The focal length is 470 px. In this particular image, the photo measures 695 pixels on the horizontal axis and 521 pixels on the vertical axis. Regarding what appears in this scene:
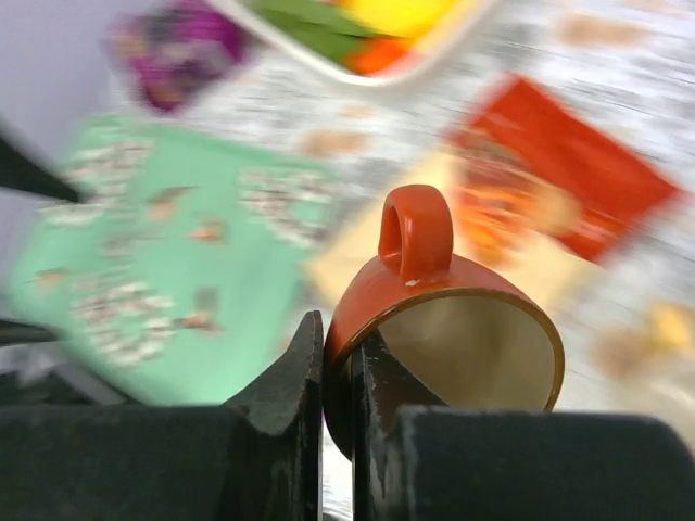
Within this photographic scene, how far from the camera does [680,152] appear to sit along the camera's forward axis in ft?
1.318

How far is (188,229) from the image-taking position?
56.6 cm

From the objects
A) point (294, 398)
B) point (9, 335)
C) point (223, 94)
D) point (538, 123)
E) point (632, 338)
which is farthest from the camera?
point (223, 94)

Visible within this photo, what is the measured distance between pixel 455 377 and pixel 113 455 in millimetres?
131

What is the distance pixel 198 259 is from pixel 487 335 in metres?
0.459

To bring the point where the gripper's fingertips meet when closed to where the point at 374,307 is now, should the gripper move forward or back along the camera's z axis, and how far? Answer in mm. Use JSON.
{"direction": "back", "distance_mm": 36}

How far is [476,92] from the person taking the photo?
0.484 meters

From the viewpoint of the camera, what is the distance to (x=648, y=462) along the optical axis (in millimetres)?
32

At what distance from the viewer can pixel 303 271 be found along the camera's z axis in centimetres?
49.5

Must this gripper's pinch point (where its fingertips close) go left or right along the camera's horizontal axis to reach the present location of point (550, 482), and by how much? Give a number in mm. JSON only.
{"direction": "right", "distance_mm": 16}

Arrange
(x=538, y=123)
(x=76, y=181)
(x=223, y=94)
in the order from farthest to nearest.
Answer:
(x=76, y=181)
(x=223, y=94)
(x=538, y=123)

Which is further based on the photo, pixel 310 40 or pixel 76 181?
pixel 76 181

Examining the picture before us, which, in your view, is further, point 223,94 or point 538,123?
point 223,94

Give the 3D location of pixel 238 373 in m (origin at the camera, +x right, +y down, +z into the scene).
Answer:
(-0.115, 0.120, 0.491)

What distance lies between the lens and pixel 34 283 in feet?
2.108

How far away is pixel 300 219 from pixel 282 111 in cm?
15.0

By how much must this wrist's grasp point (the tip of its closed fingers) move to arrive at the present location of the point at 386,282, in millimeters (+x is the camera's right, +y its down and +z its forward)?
(12, -14, -29)

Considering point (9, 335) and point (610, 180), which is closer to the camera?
point (9, 335)

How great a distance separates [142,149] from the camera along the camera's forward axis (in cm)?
63.3

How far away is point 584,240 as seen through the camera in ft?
1.276

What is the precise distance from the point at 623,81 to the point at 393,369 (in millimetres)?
459

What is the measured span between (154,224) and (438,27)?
39.9cm

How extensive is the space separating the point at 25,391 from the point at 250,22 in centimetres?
45.6

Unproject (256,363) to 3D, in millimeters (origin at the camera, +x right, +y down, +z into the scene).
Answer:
(-94, 107, 486)

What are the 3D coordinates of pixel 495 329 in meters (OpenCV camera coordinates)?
(0.045, 0.021, 0.143)

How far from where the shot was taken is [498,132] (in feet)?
1.432

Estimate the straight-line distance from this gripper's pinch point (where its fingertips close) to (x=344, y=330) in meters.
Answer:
0.032
